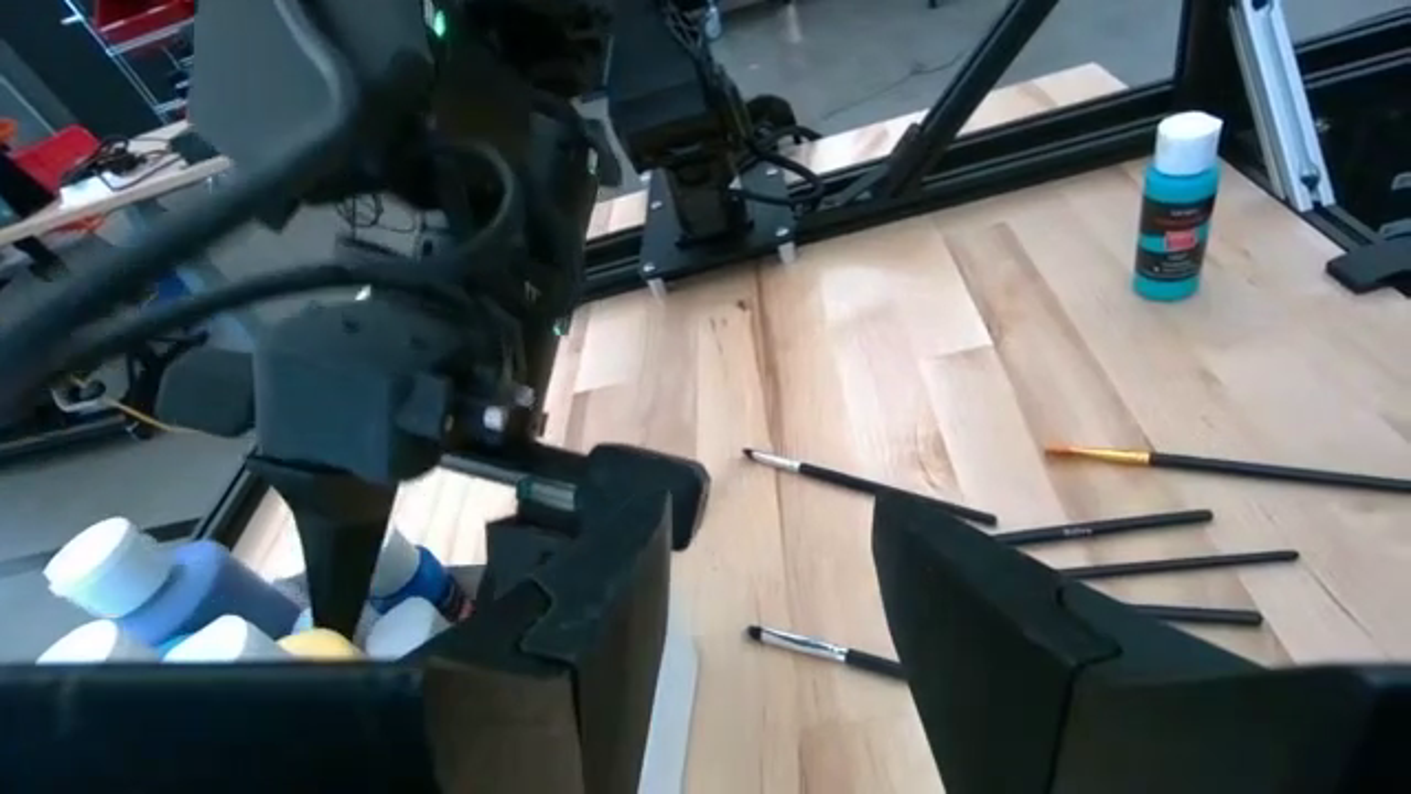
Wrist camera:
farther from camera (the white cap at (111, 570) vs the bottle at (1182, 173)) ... bottle
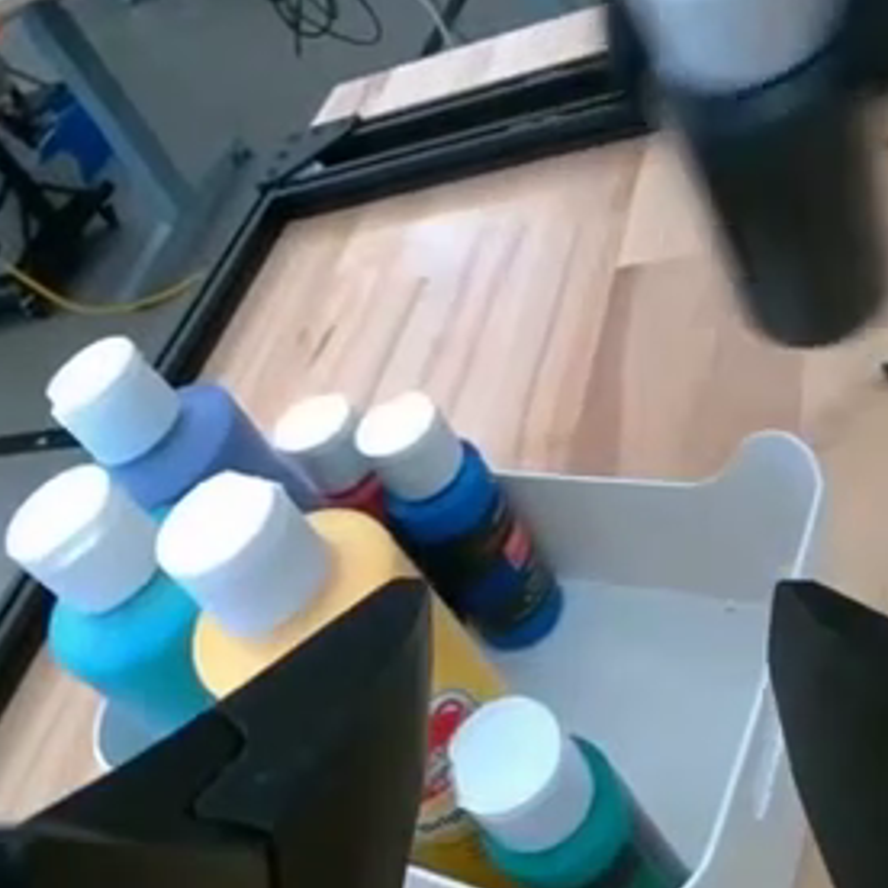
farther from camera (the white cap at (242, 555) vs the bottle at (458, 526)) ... bottle
